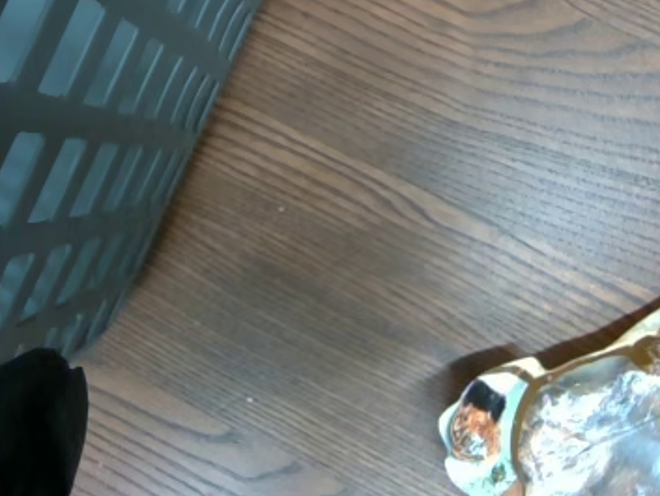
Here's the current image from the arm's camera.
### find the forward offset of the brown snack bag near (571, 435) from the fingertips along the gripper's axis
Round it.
0.14 m along the approach axis.

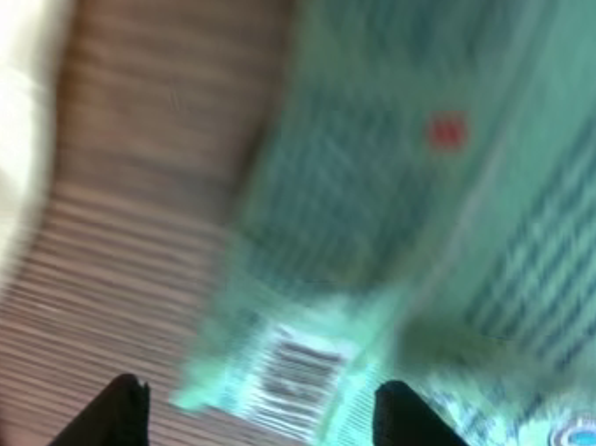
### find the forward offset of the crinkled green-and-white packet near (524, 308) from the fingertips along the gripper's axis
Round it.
0.02 m along the approach axis.

